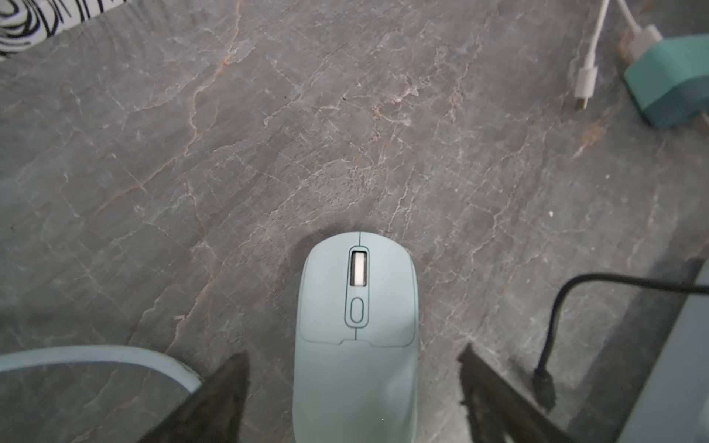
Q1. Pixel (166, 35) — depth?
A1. about 209 millimetres

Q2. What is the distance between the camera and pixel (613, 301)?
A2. about 138 millimetres

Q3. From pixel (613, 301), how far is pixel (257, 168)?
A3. about 225 millimetres

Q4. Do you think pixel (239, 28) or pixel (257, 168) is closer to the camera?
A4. pixel (257, 168)

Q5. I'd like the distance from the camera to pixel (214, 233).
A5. about 157 millimetres

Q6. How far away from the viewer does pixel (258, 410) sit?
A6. about 128 millimetres

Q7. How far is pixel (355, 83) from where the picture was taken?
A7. about 187 millimetres

